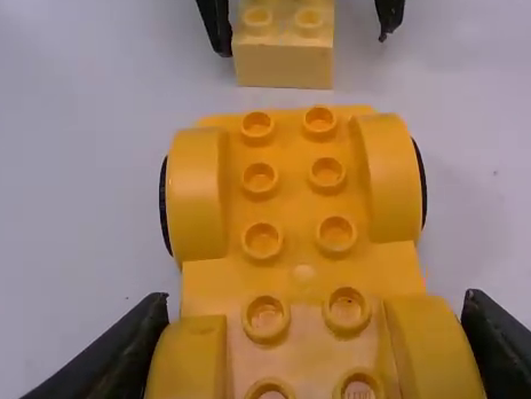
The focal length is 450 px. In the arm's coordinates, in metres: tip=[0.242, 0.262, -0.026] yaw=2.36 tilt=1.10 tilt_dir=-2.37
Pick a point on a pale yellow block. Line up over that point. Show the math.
Pale yellow block: at (283, 61)
Spot straight below the gripper: (320, 319)
Gap right in the picture: about -0.011 m
Gap up in the picture: about 0.083 m
Picture right, in the arm's axes = (cos(yaw), sin(yaw)) = (cos(2.36), sin(2.36)) = (-0.710, 0.704)
Picture up, in the arm's axes = (-sin(yaw), cos(yaw)) = (-0.704, -0.710)
Move = gap right * picture right + gap up * picture up = -0.011 * (-0.710, 0.704) + 0.083 * (-0.704, -0.710) = (-0.051, -0.067) m
Goal = tip + move = (0.242, 0.262) + (-0.051, -0.067) = (0.191, 0.195) m
Distance to move = sqrt((-0.051)^2 + (-0.067)^2) = 0.084 m
Lined up to begin with (within 0.02 m)? 0.084 >= 0.02, so no
